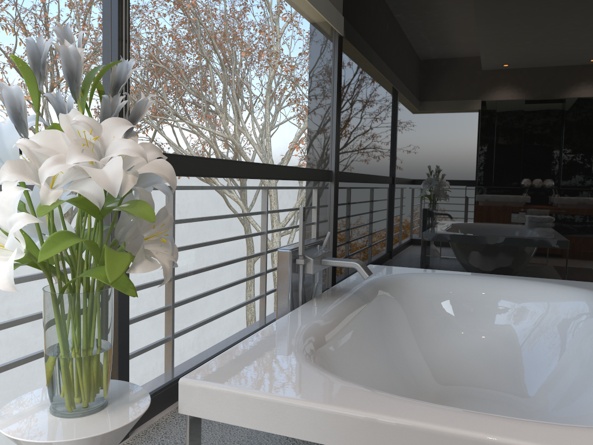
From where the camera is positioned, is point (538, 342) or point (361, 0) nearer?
point (538, 342)

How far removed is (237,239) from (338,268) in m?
1.21

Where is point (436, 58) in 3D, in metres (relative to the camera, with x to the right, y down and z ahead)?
(1.08, -1.22, 3.95)

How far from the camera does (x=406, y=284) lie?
2656 millimetres

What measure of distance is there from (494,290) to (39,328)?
2271 mm

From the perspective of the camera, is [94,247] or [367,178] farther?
[367,178]

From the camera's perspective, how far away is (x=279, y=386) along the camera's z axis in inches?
46.4

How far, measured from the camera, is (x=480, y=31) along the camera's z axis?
151 inches

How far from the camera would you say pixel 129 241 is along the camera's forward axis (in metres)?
1.05

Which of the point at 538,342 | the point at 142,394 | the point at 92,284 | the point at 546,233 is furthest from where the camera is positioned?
the point at 546,233

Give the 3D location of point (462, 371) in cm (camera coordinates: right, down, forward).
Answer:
(81, 75, 249)

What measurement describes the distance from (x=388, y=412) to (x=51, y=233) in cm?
77

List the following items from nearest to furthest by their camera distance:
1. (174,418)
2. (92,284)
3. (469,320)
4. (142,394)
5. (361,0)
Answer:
(92,284) < (142,394) < (174,418) < (469,320) < (361,0)

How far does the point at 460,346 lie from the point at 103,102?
213 centimetres

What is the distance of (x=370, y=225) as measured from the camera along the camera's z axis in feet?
13.8

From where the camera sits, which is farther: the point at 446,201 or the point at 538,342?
the point at 446,201

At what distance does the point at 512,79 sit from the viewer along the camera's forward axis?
3.76 meters

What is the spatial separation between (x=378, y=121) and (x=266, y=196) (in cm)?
187

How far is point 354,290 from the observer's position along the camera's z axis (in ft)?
7.48

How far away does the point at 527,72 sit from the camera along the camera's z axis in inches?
147

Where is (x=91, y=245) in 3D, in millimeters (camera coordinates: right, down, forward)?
(-404, 55, 1013)

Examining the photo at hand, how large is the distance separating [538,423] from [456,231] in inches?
120

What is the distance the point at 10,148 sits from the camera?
1.02m
